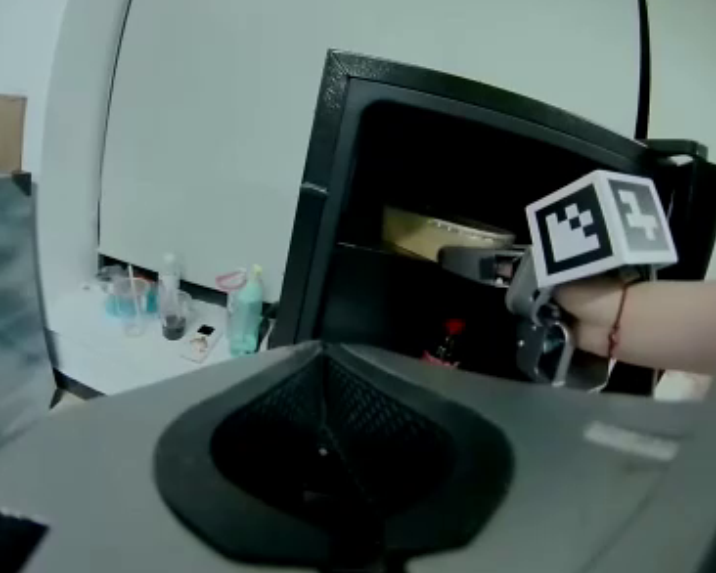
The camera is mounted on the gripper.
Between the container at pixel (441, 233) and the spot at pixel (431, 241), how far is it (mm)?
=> about 15 millimetres
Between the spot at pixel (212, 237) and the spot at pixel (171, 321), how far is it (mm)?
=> about 268 millimetres
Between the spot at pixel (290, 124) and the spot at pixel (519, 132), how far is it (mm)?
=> about 600 millimetres
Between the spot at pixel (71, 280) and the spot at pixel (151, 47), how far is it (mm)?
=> about 765 millimetres
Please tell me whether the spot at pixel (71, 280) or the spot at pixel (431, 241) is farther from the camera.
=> the spot at pixel (71, 280)
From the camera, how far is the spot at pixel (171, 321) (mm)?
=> about 750 millimetres
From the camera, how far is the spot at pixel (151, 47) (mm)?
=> about 506 millimetres
